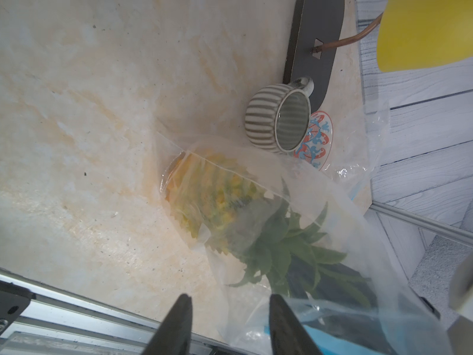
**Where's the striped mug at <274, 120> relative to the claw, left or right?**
Easy: right.

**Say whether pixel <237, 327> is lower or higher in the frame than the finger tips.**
In the frame, pixel <237, 327> appears lower than the finger tips.

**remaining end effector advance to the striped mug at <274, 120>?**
23 cm ahead.

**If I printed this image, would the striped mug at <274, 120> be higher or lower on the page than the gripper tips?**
In the image, the striped mug at <274, 120> appears higher than the gripper tips.

